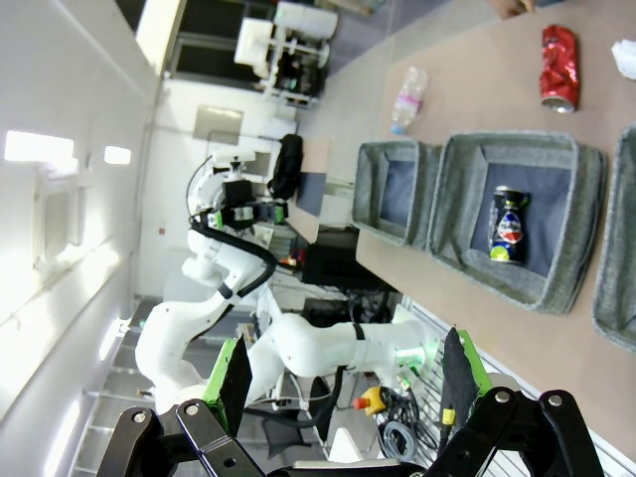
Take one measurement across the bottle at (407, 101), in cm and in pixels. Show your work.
Actual size ≈ 6.0 cm
Edge pixels: (396, 97), (420, 106)
Apparent size = √((420 - 396)² + (106 - 97)²) = 26 px
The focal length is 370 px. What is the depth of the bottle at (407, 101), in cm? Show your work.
Depth = focal length × actual size / apparent size = 370 × 6.0 / 26 = 85.4 cm
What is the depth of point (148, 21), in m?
4.59
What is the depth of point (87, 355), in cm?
321.5
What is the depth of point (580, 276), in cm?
37.5
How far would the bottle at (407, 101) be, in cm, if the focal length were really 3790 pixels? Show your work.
Depth = focal length × actual size / apparent size = 3790 × 6.0 / 26 = 874.6 cm
